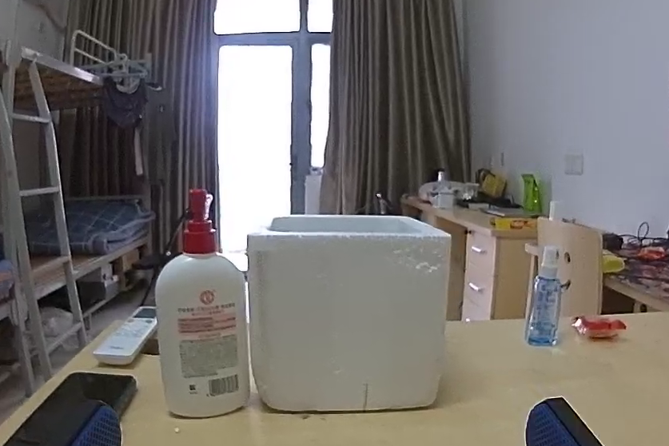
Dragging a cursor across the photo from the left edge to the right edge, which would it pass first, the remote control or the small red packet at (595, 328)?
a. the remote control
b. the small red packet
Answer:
a
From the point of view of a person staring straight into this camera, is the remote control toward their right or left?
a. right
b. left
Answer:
a
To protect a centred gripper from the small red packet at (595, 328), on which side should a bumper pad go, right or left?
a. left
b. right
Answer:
b
